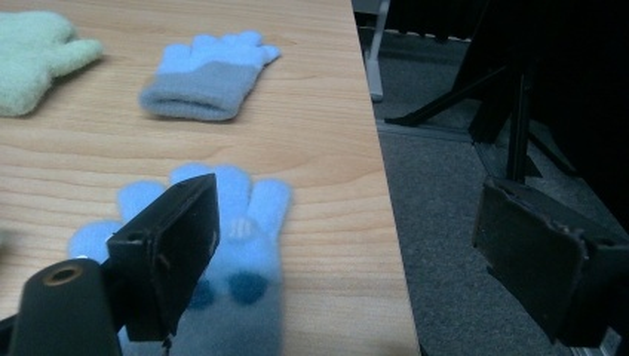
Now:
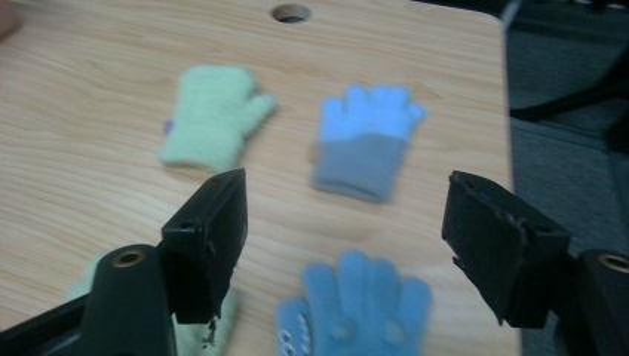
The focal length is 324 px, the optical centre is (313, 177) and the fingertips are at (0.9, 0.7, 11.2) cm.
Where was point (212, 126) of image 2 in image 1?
[3, 62]
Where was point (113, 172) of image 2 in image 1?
out of view
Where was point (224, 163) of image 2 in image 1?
[17, 97]
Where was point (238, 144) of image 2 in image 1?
[41, 79]
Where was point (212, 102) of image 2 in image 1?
[6, 40]
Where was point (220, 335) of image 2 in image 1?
out of view
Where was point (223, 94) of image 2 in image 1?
[24, 33]
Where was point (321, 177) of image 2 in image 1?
[150, 95]
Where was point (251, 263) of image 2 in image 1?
[48, 199]
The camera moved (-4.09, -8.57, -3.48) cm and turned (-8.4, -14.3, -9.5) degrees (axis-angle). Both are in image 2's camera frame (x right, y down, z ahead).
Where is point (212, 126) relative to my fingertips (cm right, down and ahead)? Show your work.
In image 1: (3, 62)
Lens distortion: small
Corrected for the turn = (3, 62) rotated by (8.4, 14.3, 9.5) degrees = (138, -8)
Parallax in y = -8 - 126 = -134 px
Pixels from centre = -8 - 177 = -185 px
Depth = (focal length * move down - pixels from centre * move ahead) / parallax = (324 * (-8.57) - (-185) * (-3.48)) / (-134) = (-2776.68 - 643.8) / (-134) = -3420.48 / (-134) = 25.5 cm
Right of the camera = (x - centre x) * depth / focal length = (212 - 313) * 25.5 / 324 = -7.9 cm
Down from the camera = (y - centre y) * depth / focal length = (126 - 177) * 25.5 / 324 = -4.0 cm
From the fingertips = (right, down, depth) - fingertips = (-7.9, -4.0, 25.5) - (0.9, 0.7, 11.2) = (-8.8, -4.7, 14.3) cm
Is that point where the fingertips would close? no
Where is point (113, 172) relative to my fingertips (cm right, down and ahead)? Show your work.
In image 1: out of view, so can't triangulate
Estimated depth ~ 24.7 cm
Right of the camera ~ -15.4 cm
Down from the camera ~ -0.4 cm
From the fingertips = (right, down, depth) - fingertips = (-15.4, -0.4, 24.7) - (0.9, 0.7, 11.2) = (-16.3, -1.1, 13.5) cm
Is that point where the fingertips would close? no
